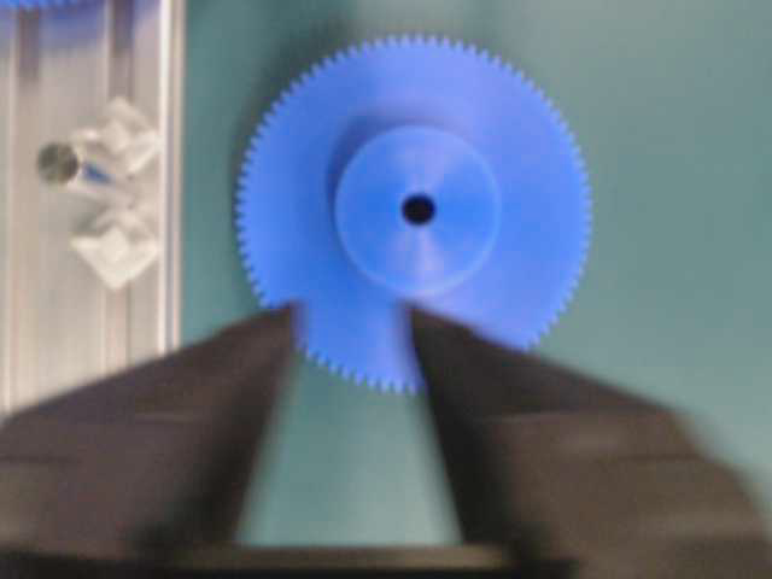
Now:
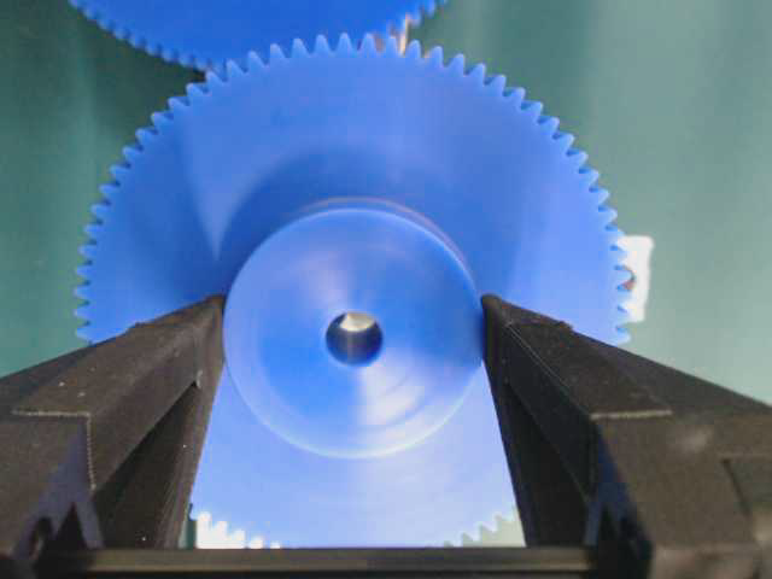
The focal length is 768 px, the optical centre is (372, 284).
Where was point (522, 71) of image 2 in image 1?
[310, 23]
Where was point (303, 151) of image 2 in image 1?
out of view
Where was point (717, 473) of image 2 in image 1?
on the gripper
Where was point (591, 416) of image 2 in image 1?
on the gripper
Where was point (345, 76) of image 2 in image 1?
out of view
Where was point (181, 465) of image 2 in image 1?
moved
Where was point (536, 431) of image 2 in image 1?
on the gripper
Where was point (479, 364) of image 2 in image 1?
moved
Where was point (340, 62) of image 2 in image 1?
out of view
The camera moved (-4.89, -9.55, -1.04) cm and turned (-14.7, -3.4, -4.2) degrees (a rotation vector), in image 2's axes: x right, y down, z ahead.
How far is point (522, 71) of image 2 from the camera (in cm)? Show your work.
In image 1: (310, 23)
Lens distortion: small
With the camera's turn undone = (310, 23) rotated by (14.7, 3.4, 4.2) degrees = (380, -225)
Parallax in y = -225 - 71 = -296 px
Pixels from centre = -225 - 284 = -509 px
Depth = (focal length · move down - pixels from centre · move ahead) / parallax = (768 · (-9.55) - (-509) · (-1.04)) / (-296) = (-7334.4 - 529.36) / (-296) = -7863.76 / (-296) = 26.6 cm
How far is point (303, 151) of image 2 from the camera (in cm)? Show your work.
In image 1: out of view, so can't triangulate
Estimated depth ≈ 15.8 cm
